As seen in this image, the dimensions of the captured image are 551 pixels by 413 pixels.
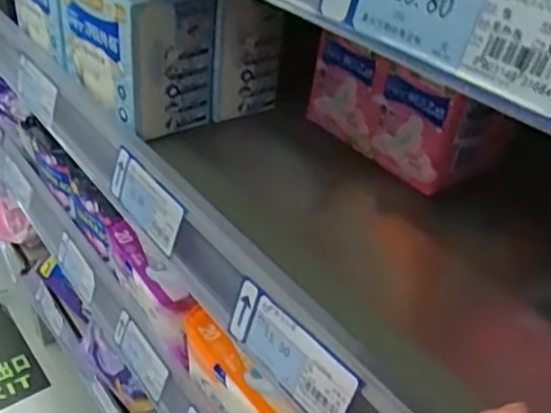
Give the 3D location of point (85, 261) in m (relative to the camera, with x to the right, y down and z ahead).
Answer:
(-0.200, 0.058, 0.653)

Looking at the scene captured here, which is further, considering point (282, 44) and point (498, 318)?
point (282, 44)

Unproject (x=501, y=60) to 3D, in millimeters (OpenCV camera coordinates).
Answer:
(58, -38, 175)

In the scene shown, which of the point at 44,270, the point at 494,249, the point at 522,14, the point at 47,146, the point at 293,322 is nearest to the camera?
the point at 522,14

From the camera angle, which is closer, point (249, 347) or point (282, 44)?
point (249, 347)

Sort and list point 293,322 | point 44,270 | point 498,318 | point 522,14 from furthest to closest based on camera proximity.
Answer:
point 44,270
point 498,318
point 293,322
point 522,14

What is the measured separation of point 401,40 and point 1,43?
0.584m

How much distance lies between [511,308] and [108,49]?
32.9 centimetres

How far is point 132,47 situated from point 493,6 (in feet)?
1.045

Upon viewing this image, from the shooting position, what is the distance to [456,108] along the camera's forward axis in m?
0.421

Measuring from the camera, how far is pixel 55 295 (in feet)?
2.975

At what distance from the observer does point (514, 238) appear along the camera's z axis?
447 mm

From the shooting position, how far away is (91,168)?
50.3 cm

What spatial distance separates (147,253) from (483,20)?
402mm

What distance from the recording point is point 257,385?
1.389 ft

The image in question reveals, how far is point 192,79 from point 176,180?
109 millimetres

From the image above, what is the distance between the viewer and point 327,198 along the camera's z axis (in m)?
0.464

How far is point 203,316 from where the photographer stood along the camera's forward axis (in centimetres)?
47.3

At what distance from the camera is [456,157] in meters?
0.442

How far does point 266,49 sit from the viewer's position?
522 mm

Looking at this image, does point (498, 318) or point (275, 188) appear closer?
point (498, 318)

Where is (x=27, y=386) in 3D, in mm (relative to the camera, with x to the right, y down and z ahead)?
(-410, 298, 1002)

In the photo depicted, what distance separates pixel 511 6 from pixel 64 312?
2.708ft
